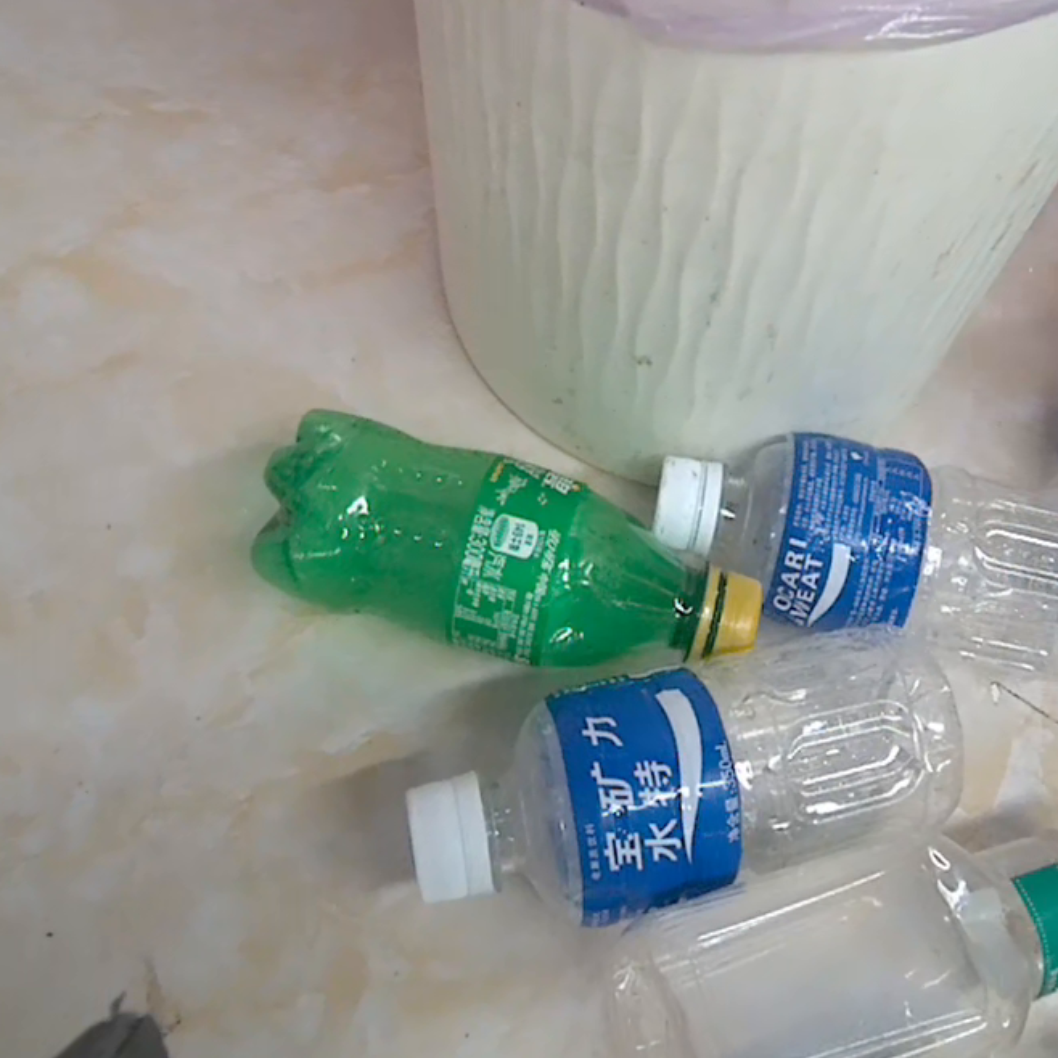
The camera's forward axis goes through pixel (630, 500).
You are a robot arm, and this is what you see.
<question>pos of the green bottle relative to cam, x right, y down, z forward, in meters</question>
<answer>(-0.052, 0.023, 0.326)</answer>
